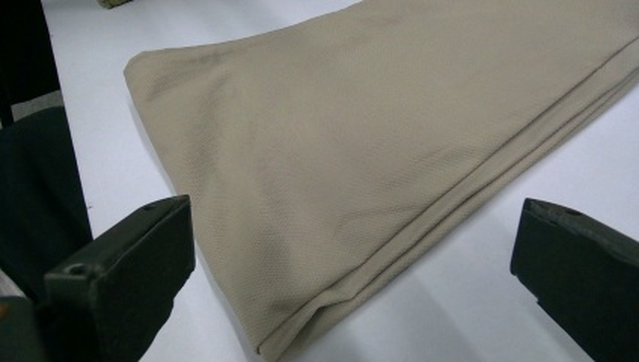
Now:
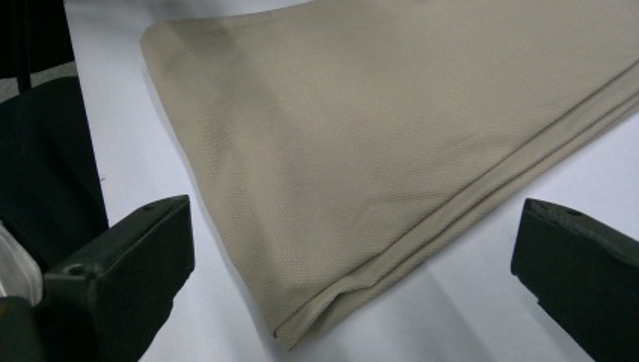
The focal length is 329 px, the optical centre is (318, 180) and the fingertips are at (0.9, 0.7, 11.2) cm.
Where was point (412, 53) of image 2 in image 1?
[385, 72]
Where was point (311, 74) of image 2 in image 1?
[289, 96]
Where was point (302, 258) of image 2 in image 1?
[283, 275]
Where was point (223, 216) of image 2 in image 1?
[207, 237]
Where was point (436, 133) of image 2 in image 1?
[409, 148]
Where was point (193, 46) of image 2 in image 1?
[175, 73]
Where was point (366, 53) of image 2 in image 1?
[342, 74]
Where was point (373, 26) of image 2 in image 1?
[347, 48]
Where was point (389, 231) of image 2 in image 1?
[367, 244]
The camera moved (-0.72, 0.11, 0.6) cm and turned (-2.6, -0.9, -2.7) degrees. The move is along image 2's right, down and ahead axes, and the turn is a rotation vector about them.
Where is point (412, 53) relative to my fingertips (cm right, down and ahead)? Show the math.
In image 1: (385, 72)
Lens distortion: small
With the camera's turn undone = (385, 72) rotated by (2.6, 0.9, 2.7) degrees = (397, 58)
Shift in x = 397 - 412 = -15 px
Pixels from centre = 397 - 318 = 79 px
Depth = (focal length * move right - pixels from centre * move ahead) / shift = (329 * (-0.72) - 79 * 0.6) / (-15) = (-236.88 - 47.4) / (-15) = -284.28 / (-15) = 19.0 cm
Right of the camera = (x - centre x) * depth / focal length = (412 - 318) * 19.0 / 329 = 5.4 cm
Down from the camera = (y - centre y) * depth / focal length = (53 - 180) * 19.0 / 329 = -7.3 cm
From the fingertips = (right, down, depth) - fingertips = (5.4, -7.3, 19.0) - (0.9, 0.7, 11.2) = (4.5, -8.0, 7.8) cm
Between the fingers? no
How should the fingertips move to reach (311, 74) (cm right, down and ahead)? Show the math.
In image 1: (289, 96)
Lens distortion: small
With the camera's turn undone = (289, 96) rotated by (2.6, 0.9, 2.7) degrees = (298, 79)
Shift in x = 298 - 311 = -13 px
Pixels from centre = 298 - 318 = -20 px
Depth = (focal length * move right - pixels from centre * move ahead) / shift = (329 * (-0.72) - (-20) * 0.6) / (-13) = (-236.88 - (-12)) / (-13) = -224.88 / (-13) = 17.3 cm
Right of the camera = (x - centre x) * depth / focal length = (311 - 318) * 17.3 / 329 = -0.4 cm
Down from the camera = (y - centre y) * depth / focal length = (74 - 180) * 17.3 / 329 = -5.6 cm
From the fingertips = (right, down, depth) - fingertips = (-0.4, -5.6, 17.3) - (0.9, 0.7, 11.2) = (-1.3, -6.3, 6.1) cm
Between the fingers? no
